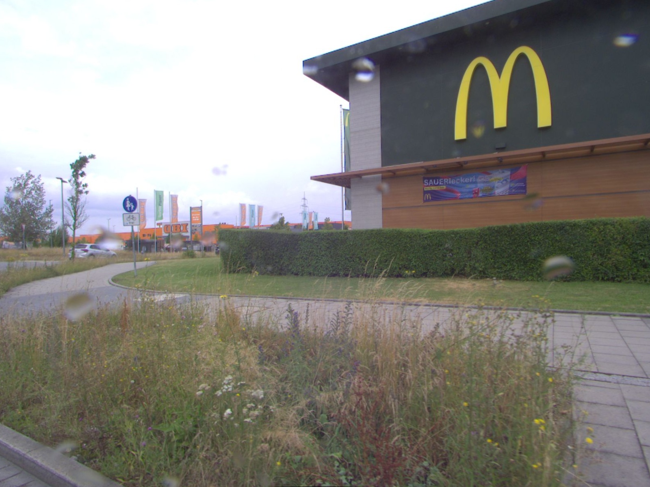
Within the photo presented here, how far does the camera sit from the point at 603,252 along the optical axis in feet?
29.4

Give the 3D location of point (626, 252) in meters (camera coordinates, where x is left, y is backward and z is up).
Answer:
(-6.50, -8.75, -0.19)

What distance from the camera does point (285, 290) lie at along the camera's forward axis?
1006 cm

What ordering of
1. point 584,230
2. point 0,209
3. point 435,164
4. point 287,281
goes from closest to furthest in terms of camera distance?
1. point 584,230
2. point 287,281
3. point 435,164
4. point 0,209

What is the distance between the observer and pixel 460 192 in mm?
16395

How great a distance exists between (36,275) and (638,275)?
1916 centimetres

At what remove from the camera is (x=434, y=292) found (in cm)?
859

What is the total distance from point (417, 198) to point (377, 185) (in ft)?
6.57

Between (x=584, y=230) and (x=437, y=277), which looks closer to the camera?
(x=584, y=230)

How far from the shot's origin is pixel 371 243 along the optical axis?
11.9m

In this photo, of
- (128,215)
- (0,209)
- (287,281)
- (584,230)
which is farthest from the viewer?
(0,209)

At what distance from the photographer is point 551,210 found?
14.8 meters

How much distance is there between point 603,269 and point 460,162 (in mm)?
7494

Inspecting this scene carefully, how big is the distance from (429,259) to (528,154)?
6.67 meters

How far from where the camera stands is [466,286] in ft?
30.7

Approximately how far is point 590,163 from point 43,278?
20.8m

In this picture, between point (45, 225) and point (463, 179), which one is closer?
point (463, 179)

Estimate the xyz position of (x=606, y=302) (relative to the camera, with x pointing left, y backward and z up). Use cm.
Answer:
(-479, -688, -96)

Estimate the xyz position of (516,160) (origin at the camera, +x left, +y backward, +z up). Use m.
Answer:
(-7.26, -15.36, 3.03)

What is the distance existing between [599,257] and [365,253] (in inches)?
225

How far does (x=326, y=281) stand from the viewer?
37.9 feet

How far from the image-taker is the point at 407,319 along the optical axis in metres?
6.23

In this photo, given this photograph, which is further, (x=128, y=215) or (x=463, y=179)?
(x=463, y=179)
